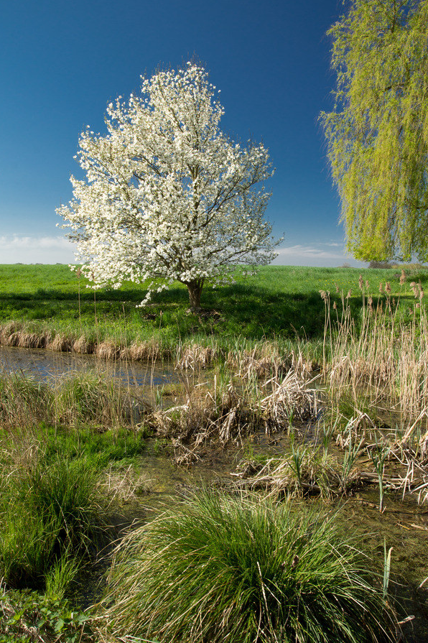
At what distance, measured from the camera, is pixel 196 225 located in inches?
544

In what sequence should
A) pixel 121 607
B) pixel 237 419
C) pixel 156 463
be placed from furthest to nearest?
pixel 237 419, pixel 156 463, pixel 121 607

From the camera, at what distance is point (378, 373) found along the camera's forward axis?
7.36 meters

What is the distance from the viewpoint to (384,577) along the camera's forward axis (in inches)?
85.9

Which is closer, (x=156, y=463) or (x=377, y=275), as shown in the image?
(x=156, y=463)

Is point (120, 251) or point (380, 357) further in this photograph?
point (120, 251)

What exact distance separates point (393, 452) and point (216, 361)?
16.1 feet

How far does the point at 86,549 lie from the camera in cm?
318

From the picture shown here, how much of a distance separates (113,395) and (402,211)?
12.8m

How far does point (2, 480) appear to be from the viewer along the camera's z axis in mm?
3583

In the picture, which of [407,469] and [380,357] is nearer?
[407,469]

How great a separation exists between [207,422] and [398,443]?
2.50 metres

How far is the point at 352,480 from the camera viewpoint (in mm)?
4353

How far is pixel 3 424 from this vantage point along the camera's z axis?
16.7ft

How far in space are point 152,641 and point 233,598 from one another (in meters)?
0.47

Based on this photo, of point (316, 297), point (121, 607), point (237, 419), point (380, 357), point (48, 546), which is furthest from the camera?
point (316, 297)

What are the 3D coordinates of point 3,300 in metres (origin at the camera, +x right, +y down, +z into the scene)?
(-9.13, -0.90, 17.78)

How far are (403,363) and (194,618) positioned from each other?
15.1 ft

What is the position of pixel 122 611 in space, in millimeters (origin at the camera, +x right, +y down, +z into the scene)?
(-549, 1737, 2422)

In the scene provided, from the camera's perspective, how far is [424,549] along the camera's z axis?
3.41 m

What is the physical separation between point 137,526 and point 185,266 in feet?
35.2

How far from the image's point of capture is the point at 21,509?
10.8 feet

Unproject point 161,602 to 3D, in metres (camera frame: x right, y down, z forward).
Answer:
(-0.30, 1.63, 2.36)
